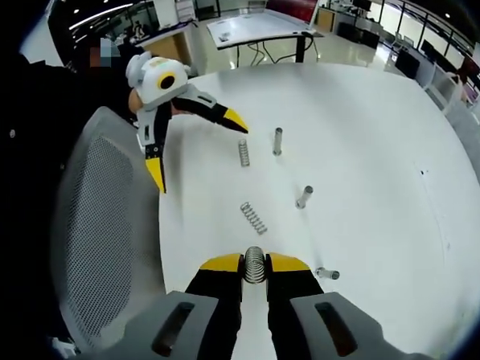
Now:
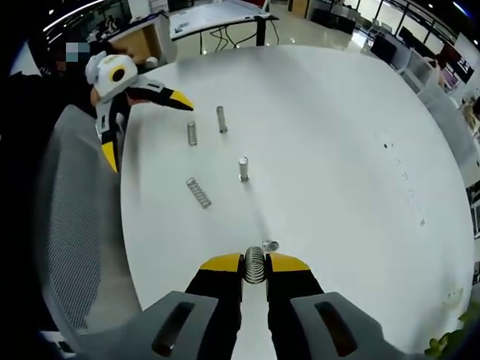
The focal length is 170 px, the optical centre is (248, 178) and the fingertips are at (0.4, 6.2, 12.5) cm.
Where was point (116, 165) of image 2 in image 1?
[162, 184]
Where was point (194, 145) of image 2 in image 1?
[247, 166]
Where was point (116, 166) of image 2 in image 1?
[162, 185]
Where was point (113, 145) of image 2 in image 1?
[160, 162]
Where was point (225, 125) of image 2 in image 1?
[280, 148]
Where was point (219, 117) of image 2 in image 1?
[276, 140]
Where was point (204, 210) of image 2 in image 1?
[259, 236]
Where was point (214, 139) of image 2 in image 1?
[267, 161]
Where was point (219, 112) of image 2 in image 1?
[278, 134]
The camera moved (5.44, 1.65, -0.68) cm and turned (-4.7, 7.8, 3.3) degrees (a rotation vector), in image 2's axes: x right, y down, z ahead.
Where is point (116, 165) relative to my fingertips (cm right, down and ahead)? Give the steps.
In image 1: (162, 184)
Lens distortion: too large to triangulate
Depth ~ 18.7 cm
Right of the camera ~ -18.9 cm
Down from the camera ~ -1.8 cm
From the fingertips = (right, down, depth) - fingertips = (-18.9, -1.8, 18.7) - (0.4, 6.2, 12.5) = (-19.3, -8.0, 6.2) cm
Between the fingers? no
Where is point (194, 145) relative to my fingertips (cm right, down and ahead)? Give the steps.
In image 1: (247, 166)
Lens distortion: too large to triangulate
Depth ~ 29.6 cm
Right of the camera ~ -9.8 cm
Down from the camera ~ -6.1 cm
From the fingertips = (right, down, depth) - fingertips = (-9.8, -6.1, 29.6) - (0.4, 6.2, 12.5) = (-10.2, -12.3, 17.1) cm
Between the fingers? no
